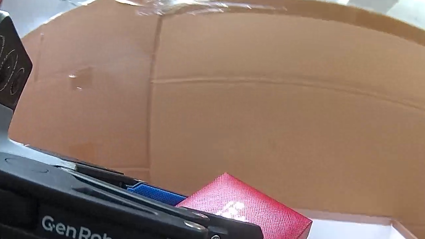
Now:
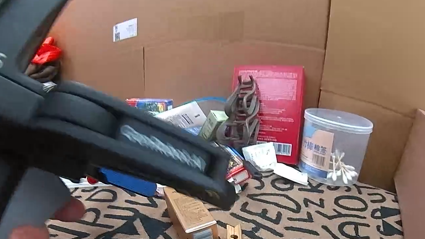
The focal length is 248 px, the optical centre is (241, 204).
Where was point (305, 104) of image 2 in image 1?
hidden
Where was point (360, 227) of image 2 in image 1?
out of view
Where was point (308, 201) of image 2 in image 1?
out of view
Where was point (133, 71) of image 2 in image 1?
hidden
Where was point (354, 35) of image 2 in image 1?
[168, 152]
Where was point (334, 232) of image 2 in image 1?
out of view
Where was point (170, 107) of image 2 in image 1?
hidden
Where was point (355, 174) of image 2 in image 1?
out of view
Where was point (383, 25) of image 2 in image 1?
[189, 136]
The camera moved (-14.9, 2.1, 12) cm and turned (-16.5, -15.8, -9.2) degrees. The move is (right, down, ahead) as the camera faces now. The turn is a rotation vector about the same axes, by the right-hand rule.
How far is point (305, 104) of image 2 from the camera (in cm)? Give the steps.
Same point in image 1: hidden, so can't triangulate
Depth by eye ≈ 34.3 cm
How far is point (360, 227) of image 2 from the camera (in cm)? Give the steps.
Same point in image 1: out of view, so can't triangulate
Depth by eye ≈ 23.7 cm
